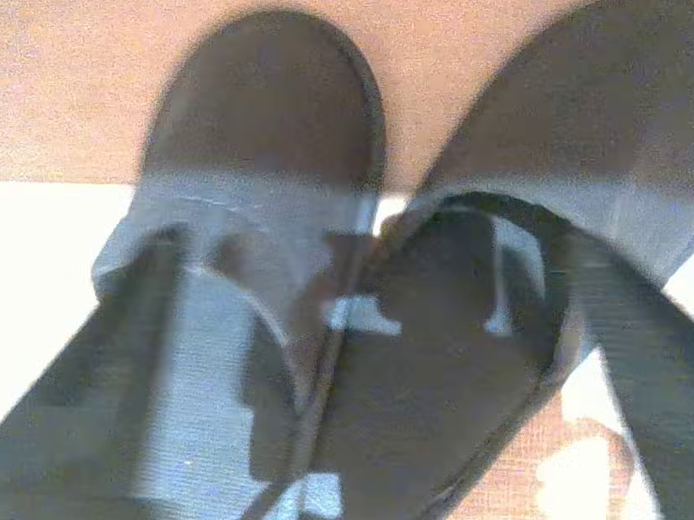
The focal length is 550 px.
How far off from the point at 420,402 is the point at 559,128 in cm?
11.4

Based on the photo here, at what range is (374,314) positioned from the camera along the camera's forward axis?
191mm

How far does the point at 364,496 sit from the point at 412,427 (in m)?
0.03

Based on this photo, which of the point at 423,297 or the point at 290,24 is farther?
the point at 290,24

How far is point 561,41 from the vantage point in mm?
239

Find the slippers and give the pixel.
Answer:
[437, 326]

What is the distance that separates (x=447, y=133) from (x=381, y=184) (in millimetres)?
38

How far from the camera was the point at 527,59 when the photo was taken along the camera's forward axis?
0.24m

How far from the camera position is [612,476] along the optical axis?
0.21 metres

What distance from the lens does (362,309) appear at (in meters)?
0.19

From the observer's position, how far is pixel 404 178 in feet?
0.80

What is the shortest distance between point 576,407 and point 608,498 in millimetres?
35

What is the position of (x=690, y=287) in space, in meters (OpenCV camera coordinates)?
(0.140, 0.011, 0.223)

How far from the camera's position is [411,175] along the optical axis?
243mm

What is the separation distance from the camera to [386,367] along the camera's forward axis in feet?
0.63

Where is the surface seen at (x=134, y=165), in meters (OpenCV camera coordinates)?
(-0.099, -0.044, 0.249)
